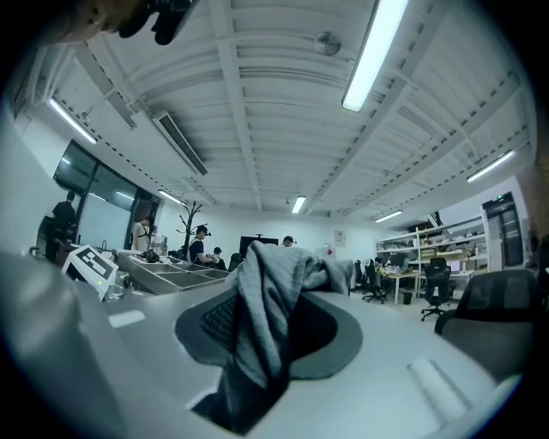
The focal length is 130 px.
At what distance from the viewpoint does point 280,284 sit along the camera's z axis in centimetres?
9.3

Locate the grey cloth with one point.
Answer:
(262, 300)

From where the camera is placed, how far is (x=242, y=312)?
8.4cm

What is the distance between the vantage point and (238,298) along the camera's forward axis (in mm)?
87
